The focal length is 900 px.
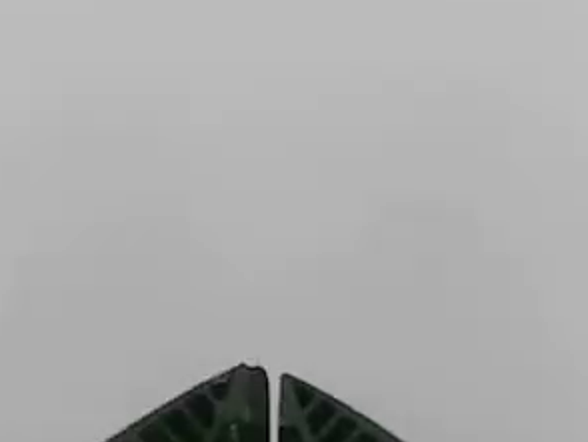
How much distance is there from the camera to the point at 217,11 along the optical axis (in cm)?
44.2

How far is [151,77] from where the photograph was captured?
17.84 inches

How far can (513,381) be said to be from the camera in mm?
576

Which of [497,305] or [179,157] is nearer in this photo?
[179,157]

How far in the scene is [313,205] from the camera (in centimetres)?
49.8

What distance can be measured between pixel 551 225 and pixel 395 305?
103 millimetres

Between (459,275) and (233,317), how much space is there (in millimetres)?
136

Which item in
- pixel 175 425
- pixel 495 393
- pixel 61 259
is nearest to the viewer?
pixel 175 425

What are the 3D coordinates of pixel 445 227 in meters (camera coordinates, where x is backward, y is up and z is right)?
(-0.515, -0.003, 0.087)

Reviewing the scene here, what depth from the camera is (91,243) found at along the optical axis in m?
0.494

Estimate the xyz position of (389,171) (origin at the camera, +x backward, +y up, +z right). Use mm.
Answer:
(-491, 27, 52)

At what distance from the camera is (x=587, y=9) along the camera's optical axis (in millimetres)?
459

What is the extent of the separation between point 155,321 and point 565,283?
24.8cm

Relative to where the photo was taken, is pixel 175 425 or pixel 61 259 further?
pixel 61 259

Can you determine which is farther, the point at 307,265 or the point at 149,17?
the point at 307,265

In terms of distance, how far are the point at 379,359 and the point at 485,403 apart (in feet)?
0.273

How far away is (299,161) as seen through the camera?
48.3 cm

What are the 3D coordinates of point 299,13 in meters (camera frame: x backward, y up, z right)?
(-0.446, 0.103, 0.003)

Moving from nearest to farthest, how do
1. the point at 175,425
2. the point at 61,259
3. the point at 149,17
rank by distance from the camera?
the point at 175,425, the point at 149,17, the point at 61,259

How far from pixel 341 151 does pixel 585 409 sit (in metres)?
0.260

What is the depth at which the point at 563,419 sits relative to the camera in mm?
596

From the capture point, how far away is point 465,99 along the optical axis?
1.552ft

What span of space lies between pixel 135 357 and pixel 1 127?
157mm
